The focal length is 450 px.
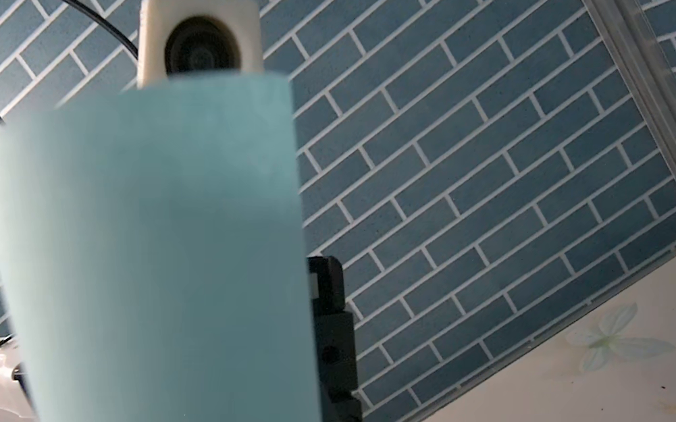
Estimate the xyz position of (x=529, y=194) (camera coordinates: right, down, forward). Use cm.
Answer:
(25.2, -1.4, 69.3)

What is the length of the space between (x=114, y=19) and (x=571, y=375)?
0.68m

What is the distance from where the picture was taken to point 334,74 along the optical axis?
0.63 metres

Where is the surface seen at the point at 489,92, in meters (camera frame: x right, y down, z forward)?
(0.188, -0.139, 0.667)

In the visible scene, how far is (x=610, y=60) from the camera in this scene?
0.69 metres

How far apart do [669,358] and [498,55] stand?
379mm

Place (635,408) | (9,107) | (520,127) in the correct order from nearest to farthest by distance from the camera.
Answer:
(635,408) < (9,107) < (520,127)

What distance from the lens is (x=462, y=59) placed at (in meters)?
0.66

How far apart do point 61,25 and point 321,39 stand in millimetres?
335

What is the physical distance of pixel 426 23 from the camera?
2.110 ft

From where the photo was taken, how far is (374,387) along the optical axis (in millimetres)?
684

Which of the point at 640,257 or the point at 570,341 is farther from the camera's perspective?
the point at 640,257

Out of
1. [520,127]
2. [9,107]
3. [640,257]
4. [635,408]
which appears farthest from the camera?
[640,257]

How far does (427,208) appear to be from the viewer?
669 mm

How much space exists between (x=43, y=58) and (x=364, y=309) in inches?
21.23

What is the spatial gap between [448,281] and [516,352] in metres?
0.13

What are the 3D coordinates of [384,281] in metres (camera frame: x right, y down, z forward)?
(0.062, 0.098, 0.669)

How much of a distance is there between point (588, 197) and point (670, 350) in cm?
23.8

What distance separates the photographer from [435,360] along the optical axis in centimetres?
69.6

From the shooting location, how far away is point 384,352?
2.233 feet

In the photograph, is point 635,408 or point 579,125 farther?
point 579,125

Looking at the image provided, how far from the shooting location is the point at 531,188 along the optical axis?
0.69m
